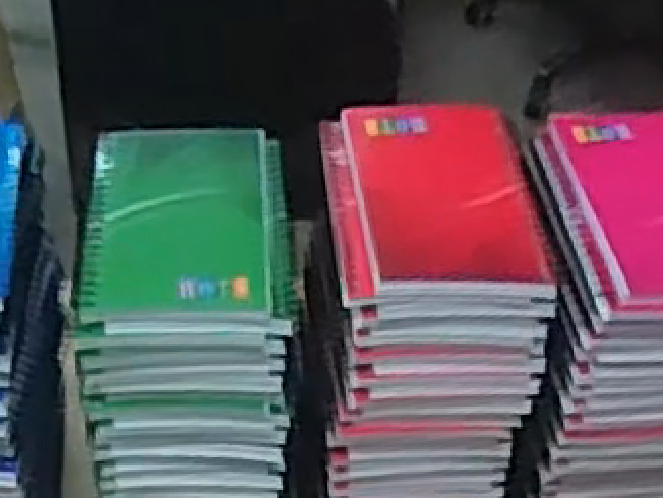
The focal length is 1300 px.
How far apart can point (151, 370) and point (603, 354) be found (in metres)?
0.21

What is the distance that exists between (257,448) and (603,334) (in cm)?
17.1

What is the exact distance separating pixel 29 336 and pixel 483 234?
0.24m

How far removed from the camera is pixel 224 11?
7.660 feet

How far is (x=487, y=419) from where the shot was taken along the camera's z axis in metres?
0.63

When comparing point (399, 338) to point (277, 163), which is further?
point (277, 163)

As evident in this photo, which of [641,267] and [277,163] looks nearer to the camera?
[641,267]

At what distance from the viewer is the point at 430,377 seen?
1.969ft

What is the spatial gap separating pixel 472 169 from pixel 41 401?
25.5 cm

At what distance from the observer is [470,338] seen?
58.9 centimetres

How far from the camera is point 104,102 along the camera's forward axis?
8.017ft

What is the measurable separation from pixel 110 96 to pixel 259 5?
0.34 m

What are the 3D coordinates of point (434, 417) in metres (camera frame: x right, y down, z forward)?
(0.049, 0.081, 0.619)

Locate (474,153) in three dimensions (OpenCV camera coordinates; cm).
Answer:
(7.1, -4.7, 64.7)

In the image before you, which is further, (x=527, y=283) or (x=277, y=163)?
(x=277, y=163)

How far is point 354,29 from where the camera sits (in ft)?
7.83

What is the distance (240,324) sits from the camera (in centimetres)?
56.4

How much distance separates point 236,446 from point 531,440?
0.16m

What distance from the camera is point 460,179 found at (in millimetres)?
632

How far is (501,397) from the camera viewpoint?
2.011 ft

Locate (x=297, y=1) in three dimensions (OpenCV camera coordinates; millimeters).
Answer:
(-60, -443, 2342)
